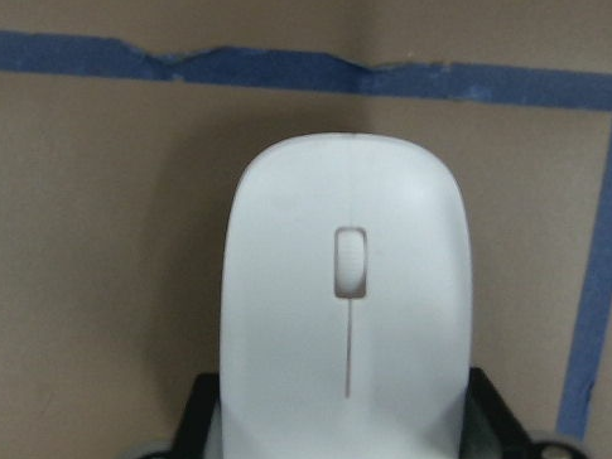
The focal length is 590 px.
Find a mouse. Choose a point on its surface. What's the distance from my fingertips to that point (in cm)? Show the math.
Where the fingertips would meet: at (337, 400), depth: about 16.0 cm
Mouse: at (346, 356), depth: about 13.5 cm
Ahead = object depth - fingertip depth = 13.5 - 16.0 = -2.5 cm
Right of the fingertips: about 0.0 cm
Down from the fingertips: about -1.9 cm
Distance = sqrt(ahead^2 + right^2 + down^2) = sqrt((-2.5)^2 + 0.0^2 + (-1.9)^2) = 3.1 cm
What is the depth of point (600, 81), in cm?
15.6
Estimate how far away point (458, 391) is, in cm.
13.6
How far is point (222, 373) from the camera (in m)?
0.138
